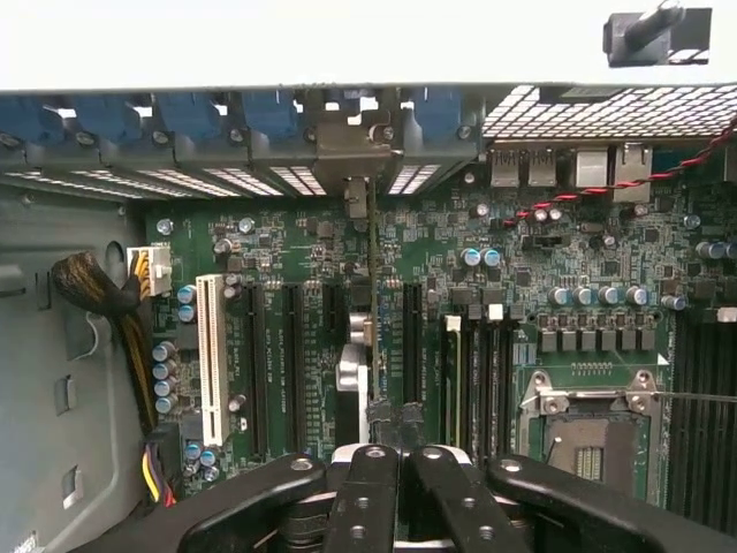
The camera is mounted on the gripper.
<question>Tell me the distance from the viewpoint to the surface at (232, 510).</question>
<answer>Approximately 8.4 cm</answer>
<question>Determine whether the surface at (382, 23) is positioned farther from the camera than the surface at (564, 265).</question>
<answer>No</answer>
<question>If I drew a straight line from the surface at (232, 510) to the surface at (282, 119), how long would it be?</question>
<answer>Approximately 8.7 cm</answer>
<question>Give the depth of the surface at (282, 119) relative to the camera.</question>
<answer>Approximately 11.1 cm</answer>
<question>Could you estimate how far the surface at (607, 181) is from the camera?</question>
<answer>Approximately 20.6 cm</answer>
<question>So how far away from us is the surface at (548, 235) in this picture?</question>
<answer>Approximately 23.2 cm</answer>
